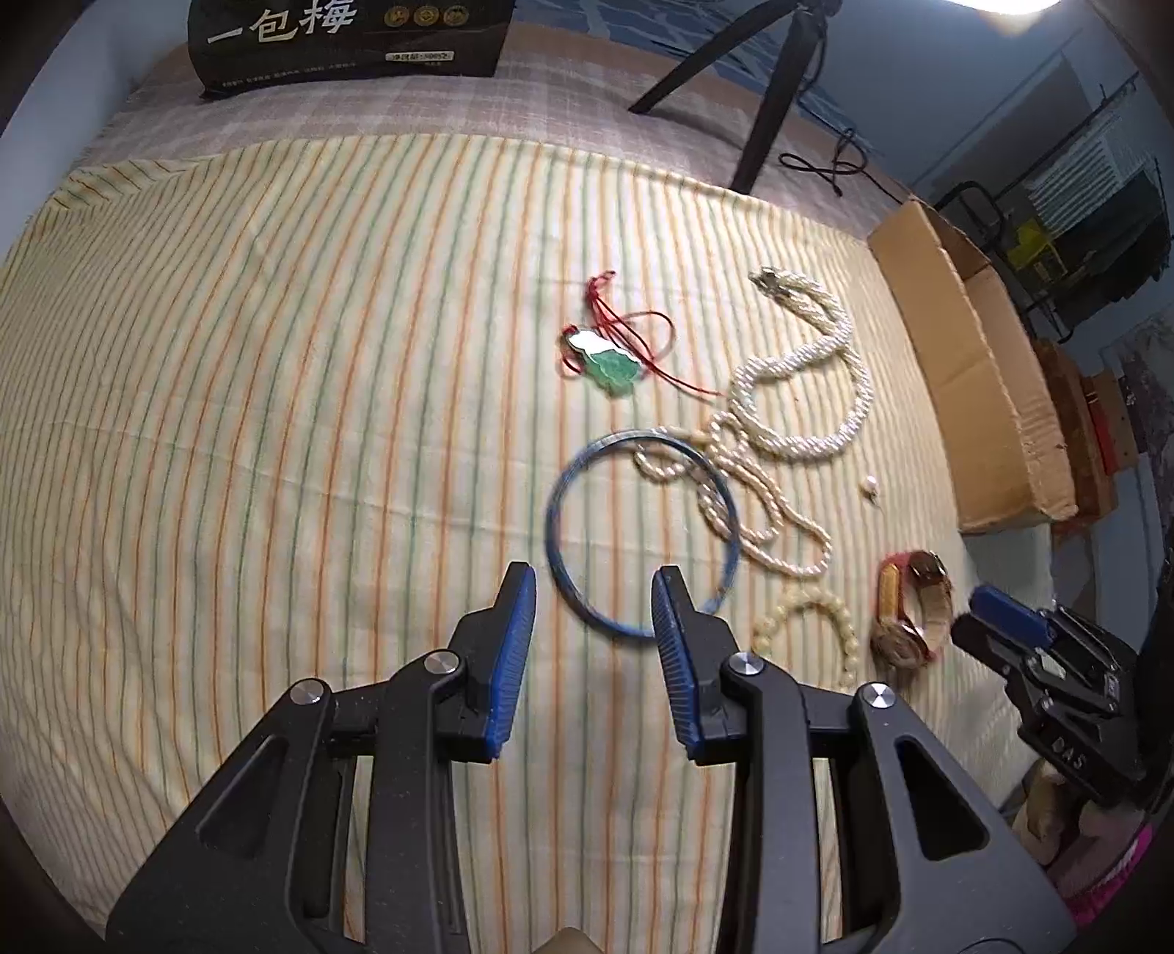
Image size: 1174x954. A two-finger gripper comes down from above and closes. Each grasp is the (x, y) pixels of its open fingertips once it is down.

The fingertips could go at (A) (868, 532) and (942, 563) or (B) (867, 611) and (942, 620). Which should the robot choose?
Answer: B

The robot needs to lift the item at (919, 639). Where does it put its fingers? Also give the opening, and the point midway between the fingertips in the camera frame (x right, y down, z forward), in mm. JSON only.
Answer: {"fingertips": [[905, 534], [908, 685]], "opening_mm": 80, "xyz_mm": [163, 74, 179]}

